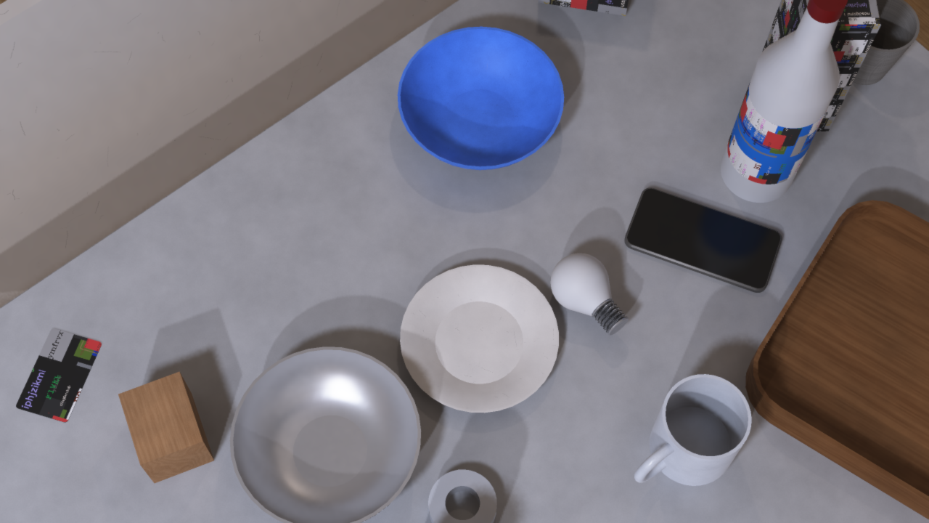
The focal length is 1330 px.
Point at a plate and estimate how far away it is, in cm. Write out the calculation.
Pixel: (479, 338)
Opposite edges: (400, 338), (558, 338)
Apparent span = 558 − 400 = 158 px
Physical span ≈ 15.4 cm
Distance from the camera = focal length × physical span ÷ apparent span = 1330 × 15.4 ÷ 158 = 129.6 cm
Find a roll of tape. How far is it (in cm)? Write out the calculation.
Pixel: (462, 484)
Opposite edges: (429, 496), (495, 496)
Apparent span = 495 − 429 = 66 px
Physical span ≈ 6.1 cm
Distance from the camera = focal length × physical span ÷ apparent span = 1330 × 6.1 ÷ 66 = 122.9 cm
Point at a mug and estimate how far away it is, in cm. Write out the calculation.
Pixel: (698, 428)
Opposite edges: (678, 482), (723, 378)
Apparent span = √((723 − 678)² + (482 − 378)²) = 113 px
Physical span ≈ 10.8 cm
Distance from the camera = focal length × physical span ÷ apparent span = 1330 × 10.8 ÷ 113 = 127.1 cm
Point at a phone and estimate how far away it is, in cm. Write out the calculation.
Pixel: (703, 240)
Opposite edges: (634, 215), (773, 264)
Apparent span = √((773 − 634)² + (264 − 215)²) = 147 px
Physical span ≈ 14.8 cm
Distance from the camera = focal length × physical span ÷ apparent span = 1330 × 14.8 ÷ 147 = 133.9 cm
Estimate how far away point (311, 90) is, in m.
1.661
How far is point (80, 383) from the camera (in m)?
1.285
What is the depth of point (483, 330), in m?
1.306
